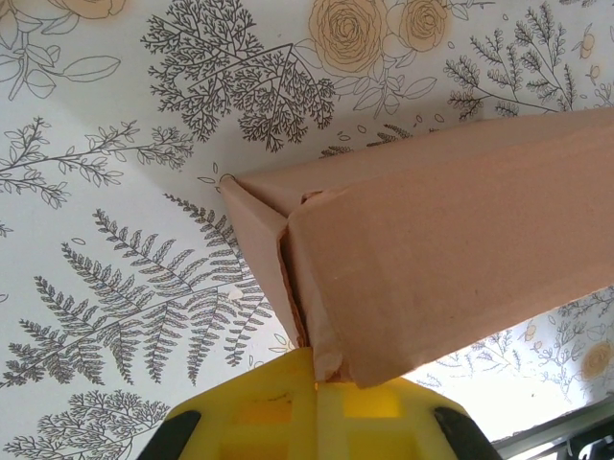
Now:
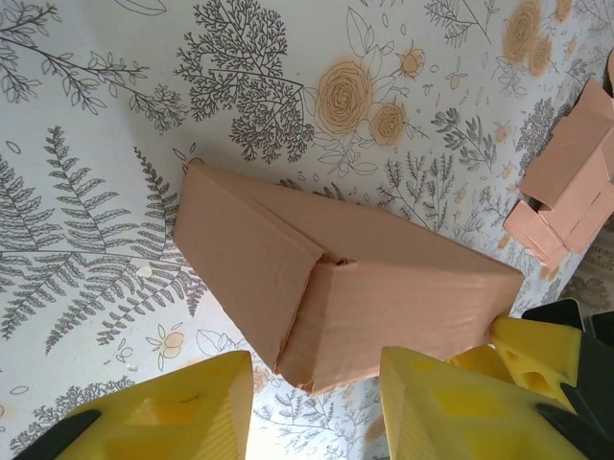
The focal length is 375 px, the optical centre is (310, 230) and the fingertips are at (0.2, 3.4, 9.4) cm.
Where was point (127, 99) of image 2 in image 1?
[134, 157]
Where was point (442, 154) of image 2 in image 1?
[528, 11]
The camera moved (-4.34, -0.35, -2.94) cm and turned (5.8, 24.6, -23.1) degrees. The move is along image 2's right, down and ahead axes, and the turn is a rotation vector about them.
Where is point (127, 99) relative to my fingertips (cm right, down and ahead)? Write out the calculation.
Same point in image 1: (134, 157)
Lens distortion: small
With the camera's turn undone = (134, 157) rotated by (-5.8, -24.6, 23.1) degrees = (-57, 55)
Parallax in x = -57 − 127 = -184 px
Pixels from centre = -57 − 310 = -367 px
Depth = (focal length × move right − pixels from centre × move ahead) ÷ parallax = (375 × (-4.34) − (-367) × (-2.94)) ÷ (-184) = (-1627.5 − 1078.98) ÷ (-184) = -2706.48 ÷ (-184) = 14.7 cm
Right of the camera = (x − centre x) × depth ÷ focal length = (127 − 310) × 14.7 ÷ 375 = -7.2 cm
Down from the camera = (y − centre y) × depth ÷ focal length = (99 − 230) × 14.7 ÷ 375 = -5.1 cm
Offset = (right, down, depth) − fingertips = (-7.2, -5.1, 14.7) − (0.2, 3.4, 9.4) = (-7.4, -8.5, 5.3) cm
Between the fingers? no
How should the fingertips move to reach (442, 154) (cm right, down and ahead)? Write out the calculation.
Same point in image 1: (528, 11)
Lens distortion: small
With the camera's turn undone = (528, 11) rotated by (-5.8, -24.6, 23.1) degrees = (392, 142)
Parallax in x = 392 − 442 = -50 px
Pixels from centre = 392 − 310 = 82 px
Depth = (focal length × move right − pixels from centre × move ahead) ÷ parallax = (375 × (-4.34) − 82 × (-2.94)) ÷ (-50) = (-1627.5 − (-241.08)) ÷ (-50) = -1386.42 ÷ (-50) = 27.7 cm
Right of the camera = (x − centre x) × depth ÷ focal length = (442 − 310) × 27.7 ÷ 375 = 9.8 cm
Down from the camera = (y − centre y) × depth ÷ focal length = (154 − 230) × 27.7 ÷ 375 = -5.6 cm
Offset = (right, down, depth) − fingertips = (9.8, -5.6, 27.7) − (0.2, 3.4, 9.4) = (9.6, -9.0, 18.3) cm
Between the fingers? no
